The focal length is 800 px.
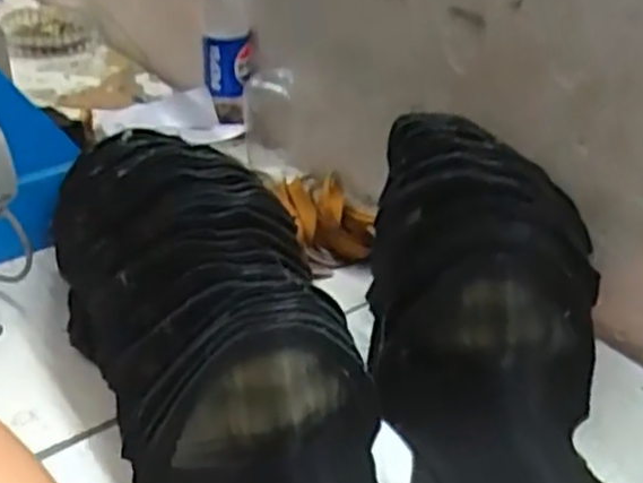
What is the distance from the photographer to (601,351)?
0.63 meters

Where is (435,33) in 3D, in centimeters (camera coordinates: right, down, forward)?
(10.3, -18.7, 71.4)

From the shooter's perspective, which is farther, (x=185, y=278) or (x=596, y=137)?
(x=596, y=137)

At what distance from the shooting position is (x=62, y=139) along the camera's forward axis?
750 millimetres

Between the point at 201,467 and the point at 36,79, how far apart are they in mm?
856

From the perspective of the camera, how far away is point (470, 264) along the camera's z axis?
532 mm

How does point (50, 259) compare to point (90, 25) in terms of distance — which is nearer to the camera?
point (50, 259)

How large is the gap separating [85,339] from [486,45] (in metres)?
0.40

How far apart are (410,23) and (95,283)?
1.218ft

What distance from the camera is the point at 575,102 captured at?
0.61m

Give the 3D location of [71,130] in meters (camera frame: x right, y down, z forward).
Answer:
(-0.244, -0.109, 0.780)

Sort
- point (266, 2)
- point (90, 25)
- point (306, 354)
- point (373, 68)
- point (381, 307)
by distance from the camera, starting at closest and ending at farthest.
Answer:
point (306, 354), point (381, 307), point (373, 68), point (266, 2), point (90, 25)

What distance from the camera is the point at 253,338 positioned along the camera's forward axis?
45.3 cm

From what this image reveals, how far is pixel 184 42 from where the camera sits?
3.336ft

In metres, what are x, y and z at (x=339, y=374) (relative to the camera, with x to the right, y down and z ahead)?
(0.011, 0.081, 0.490)

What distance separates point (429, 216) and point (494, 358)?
11.8cm

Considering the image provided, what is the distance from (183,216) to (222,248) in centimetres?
4.0

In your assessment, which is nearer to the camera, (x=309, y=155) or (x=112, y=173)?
(x=112, y=173)

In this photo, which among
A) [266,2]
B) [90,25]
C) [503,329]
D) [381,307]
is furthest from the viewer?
[90,25]

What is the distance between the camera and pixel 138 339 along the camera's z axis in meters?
0.52

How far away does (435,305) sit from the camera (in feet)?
1.81

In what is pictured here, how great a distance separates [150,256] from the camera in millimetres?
508

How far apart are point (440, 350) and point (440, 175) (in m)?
0.13
